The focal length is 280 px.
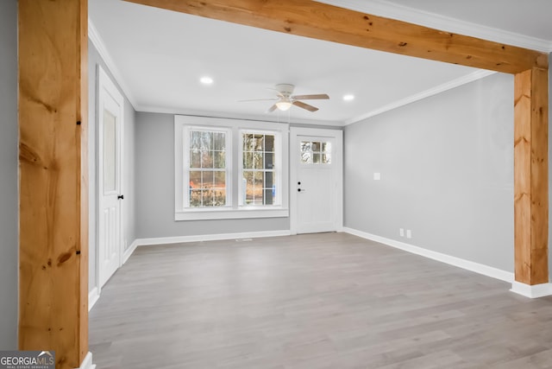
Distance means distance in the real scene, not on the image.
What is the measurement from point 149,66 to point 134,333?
286cm

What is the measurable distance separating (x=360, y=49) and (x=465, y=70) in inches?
61.7

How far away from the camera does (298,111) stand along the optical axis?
5.32 metres

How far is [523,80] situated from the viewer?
9.35ft

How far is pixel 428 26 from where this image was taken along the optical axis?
2.41 metres

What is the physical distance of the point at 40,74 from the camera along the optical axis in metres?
1.54

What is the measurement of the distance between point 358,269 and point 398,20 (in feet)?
9.25

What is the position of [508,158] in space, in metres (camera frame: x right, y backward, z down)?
(2.72, -3.26, -0.30)

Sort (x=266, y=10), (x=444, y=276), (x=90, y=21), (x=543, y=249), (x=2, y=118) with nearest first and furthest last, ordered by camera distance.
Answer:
(x=2, y=118), (x=266, y=10), (x=90, y=21), (x=543, y=249), (x=444, y=276)

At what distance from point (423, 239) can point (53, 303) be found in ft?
14.9

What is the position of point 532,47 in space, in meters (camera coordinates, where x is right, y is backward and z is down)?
(2.58, -2.80, -1.37)

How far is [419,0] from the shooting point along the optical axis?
2.17m

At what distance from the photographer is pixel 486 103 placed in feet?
11.4

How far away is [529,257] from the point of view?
9.12ft

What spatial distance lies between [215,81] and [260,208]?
280cm

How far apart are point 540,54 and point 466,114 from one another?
97 cm

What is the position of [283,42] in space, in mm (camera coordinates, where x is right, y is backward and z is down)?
(72, -2754, -1397)

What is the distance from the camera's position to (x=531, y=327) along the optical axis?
219cm

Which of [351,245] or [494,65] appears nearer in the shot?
[494,65]

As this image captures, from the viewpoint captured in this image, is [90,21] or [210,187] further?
[210,187]

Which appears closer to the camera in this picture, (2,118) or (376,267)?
(2,118)

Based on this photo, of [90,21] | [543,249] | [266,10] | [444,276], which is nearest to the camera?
[266,10]

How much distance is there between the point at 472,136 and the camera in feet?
12.0
